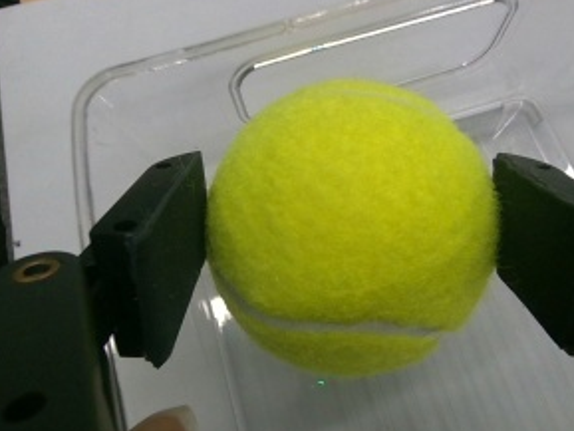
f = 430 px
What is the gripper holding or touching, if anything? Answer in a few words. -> A yellow tennis ball
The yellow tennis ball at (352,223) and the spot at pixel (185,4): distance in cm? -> Approx. 19.5 centimeters
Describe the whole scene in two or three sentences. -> A fuzzy yellow tennis ball sits between two dark gripper jaws in the middle of the view. Behind and below it is a clear plastic container with a handle-like opening, resting on a pale surface. A bit of a fingertip shows at the bottom edge.
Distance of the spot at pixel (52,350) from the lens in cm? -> Approx. 5.7 centimeters
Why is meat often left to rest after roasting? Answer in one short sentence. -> Resting helps the meat keep its juices when it is cut.
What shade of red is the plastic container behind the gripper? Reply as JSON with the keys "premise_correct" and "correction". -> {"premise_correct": false, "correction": "The plastic container is not red; it is clear and colourless."}
